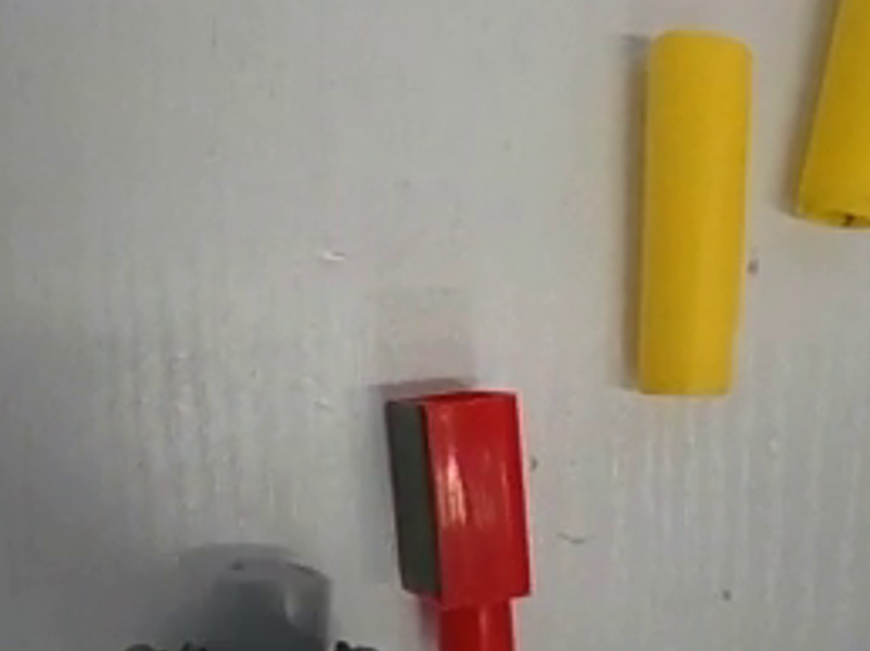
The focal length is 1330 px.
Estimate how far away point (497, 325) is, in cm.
15.9
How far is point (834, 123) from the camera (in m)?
0.159
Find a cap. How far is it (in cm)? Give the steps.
Pixel: (689, 274)
Edge pixels: (685, 391), (701, 30)
Size in the image = √((701 - 685)² + (391 - 30)²) = 361 px
True size ≈ 4.1 cm
Depth = focal length · true size / size in the image = 1330 · 4.1 / 361 = 15.1 cm
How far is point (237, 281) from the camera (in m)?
0.150
